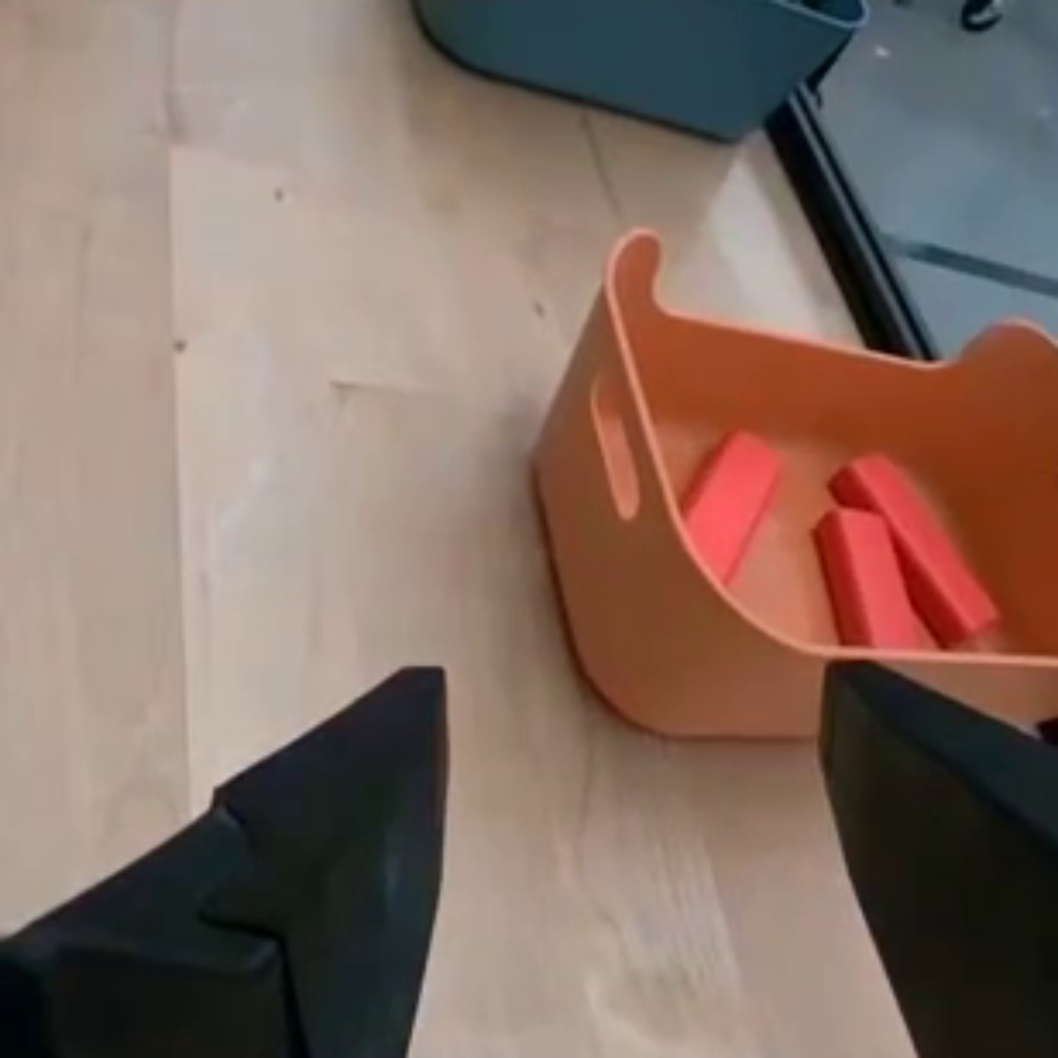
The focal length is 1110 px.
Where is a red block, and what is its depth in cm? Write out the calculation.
Position in the image: (870, 482)
Edges: (853, 460), (978, 633)
Size in the image = sqrt((978 - 853)**2 + (633 - 460)**2) = 213 px
Actual size ~ 7.7 cm
Distance = focal length * actual size / size in the image = 1110 * 7.7 / 213 = 40.1 cm
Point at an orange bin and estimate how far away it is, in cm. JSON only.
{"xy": [702, 650], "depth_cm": 27.6}
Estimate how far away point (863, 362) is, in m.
0.394
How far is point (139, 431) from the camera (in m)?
0.309
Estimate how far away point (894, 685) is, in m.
0.100
